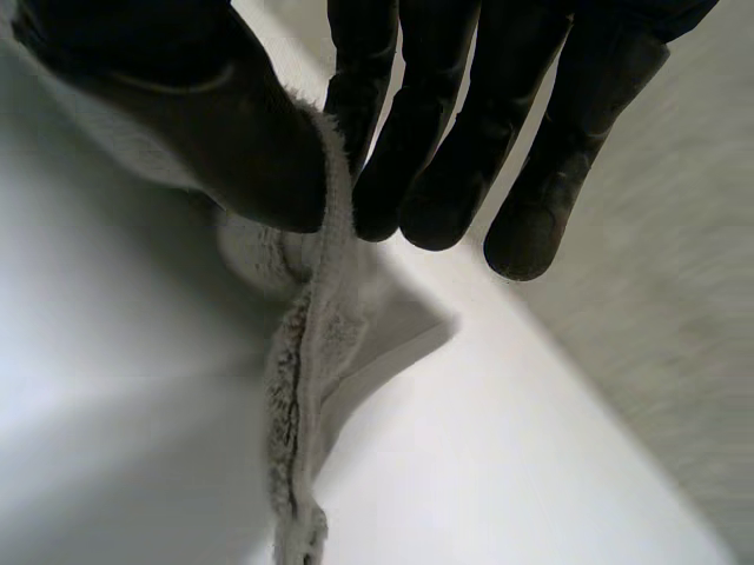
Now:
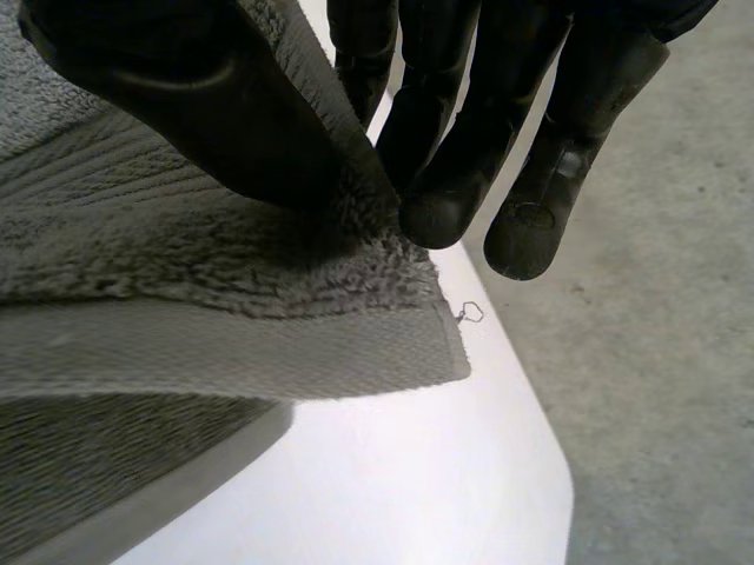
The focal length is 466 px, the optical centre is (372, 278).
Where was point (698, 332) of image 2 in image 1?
out of view
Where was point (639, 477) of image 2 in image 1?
out of view
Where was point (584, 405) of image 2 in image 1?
[719, 476]
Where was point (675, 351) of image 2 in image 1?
out of view
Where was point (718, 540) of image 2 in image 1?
out of view
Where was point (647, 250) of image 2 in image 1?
[730, 312]
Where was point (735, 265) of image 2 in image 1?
out of view
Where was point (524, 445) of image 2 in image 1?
[670, 528]
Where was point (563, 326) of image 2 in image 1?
[670, 399]
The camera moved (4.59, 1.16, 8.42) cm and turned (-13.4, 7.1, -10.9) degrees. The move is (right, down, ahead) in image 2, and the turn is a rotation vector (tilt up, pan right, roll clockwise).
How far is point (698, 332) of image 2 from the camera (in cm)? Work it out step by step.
Same point in image 1: out of view, so can't triangulate
Depth by eye ≈ 51.5 cm
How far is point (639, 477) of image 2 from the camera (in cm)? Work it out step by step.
Same point in image 1: out of view, so can't triangulate
Depth by eye ≈ 58.1 cm
